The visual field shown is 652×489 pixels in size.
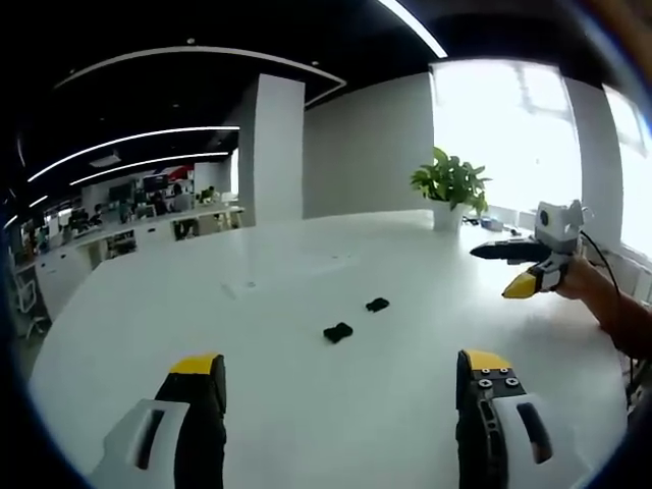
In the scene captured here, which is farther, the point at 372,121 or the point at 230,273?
the point at 372,121

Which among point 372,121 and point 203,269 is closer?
point 203,269

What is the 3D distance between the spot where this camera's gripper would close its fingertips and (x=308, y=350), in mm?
102

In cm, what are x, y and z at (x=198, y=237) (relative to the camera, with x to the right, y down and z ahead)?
(-53.9, -7.3, 72.2)

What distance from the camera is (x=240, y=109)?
223.8 cm

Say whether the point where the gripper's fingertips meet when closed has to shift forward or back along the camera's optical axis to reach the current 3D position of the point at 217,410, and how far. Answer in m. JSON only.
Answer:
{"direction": "back", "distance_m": 0.067}

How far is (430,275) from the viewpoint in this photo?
0.395m

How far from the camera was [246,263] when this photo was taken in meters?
0.461

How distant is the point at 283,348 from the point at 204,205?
4.003 metres

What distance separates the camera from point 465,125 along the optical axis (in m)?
1.780

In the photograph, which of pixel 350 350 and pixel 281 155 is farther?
pixel 281 155

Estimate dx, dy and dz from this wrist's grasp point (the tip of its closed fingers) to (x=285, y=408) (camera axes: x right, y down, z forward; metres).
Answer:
(-0.038, 0.071, 0.016)

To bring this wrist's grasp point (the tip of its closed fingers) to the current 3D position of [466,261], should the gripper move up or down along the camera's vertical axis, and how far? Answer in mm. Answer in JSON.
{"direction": "up", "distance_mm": 39}

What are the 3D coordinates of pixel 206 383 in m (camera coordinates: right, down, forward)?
(-0.056, 0.054, 0.069)

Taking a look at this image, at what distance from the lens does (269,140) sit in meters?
2.220

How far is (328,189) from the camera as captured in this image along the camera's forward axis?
10.745 ft

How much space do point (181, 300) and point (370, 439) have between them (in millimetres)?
336

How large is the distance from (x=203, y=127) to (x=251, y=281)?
16.163 ft

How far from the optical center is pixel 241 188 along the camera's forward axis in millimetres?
2553

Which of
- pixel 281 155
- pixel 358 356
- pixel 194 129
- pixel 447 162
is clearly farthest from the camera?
pixel 194 129

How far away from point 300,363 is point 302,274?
22.6cm

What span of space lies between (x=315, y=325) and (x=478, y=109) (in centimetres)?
269.6

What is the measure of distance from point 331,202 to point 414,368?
3.246m

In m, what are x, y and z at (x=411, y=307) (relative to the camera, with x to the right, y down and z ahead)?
(0.107, 0.072, 0.290)

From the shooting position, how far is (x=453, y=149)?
1.982m

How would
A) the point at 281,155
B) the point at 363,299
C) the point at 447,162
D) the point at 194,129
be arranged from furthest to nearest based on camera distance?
the point at 194,129 > the point at 281,155 > the point at 447,162 > the point at 363,299

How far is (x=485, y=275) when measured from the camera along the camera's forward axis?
0.390 m
